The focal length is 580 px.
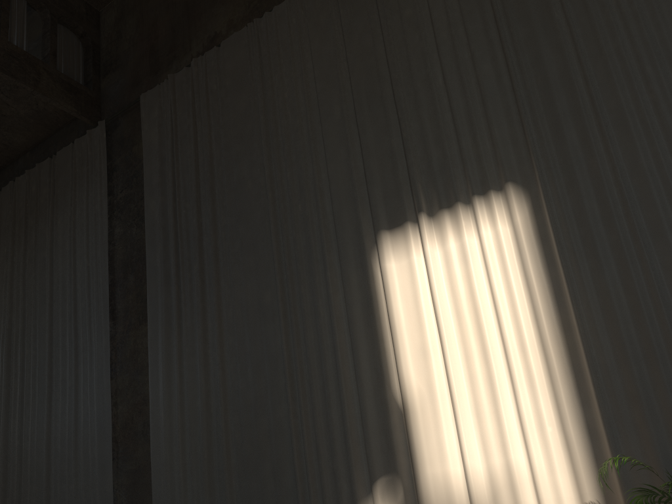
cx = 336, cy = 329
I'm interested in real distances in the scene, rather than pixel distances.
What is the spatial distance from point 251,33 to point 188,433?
20.3 ft

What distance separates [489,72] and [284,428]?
492 cm

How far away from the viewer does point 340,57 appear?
7.94 m

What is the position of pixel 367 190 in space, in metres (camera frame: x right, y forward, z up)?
(0.41, 7.35, 1.78)

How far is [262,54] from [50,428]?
23.2ft

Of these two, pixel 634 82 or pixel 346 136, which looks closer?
pixel 634 82

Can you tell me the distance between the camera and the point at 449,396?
6.27m

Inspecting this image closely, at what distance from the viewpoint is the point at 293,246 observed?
25.6ft

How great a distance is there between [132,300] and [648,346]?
7.63 meters

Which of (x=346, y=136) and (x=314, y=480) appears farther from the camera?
(x=346, y=136)

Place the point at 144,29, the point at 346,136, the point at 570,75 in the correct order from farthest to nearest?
the point at 144,29
the point at 346,136
the point at 570,75

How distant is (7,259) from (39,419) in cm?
369

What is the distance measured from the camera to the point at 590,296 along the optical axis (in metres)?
5.64

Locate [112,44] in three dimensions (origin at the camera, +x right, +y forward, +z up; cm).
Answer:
(-440, 1135, 561)

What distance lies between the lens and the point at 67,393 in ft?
32.1

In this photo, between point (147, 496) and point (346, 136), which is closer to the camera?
point (346, 136)

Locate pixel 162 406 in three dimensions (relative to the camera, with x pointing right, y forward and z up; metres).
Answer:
(-2.56, 8.49, -1.13)

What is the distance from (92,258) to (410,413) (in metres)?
6.72

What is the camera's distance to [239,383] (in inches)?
309

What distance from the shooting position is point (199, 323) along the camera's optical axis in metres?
8.38

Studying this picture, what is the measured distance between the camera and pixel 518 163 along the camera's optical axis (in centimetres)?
631

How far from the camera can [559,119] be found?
20.0ft

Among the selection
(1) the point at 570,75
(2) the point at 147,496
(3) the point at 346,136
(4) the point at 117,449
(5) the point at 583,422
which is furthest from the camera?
(4) the point at 117,449
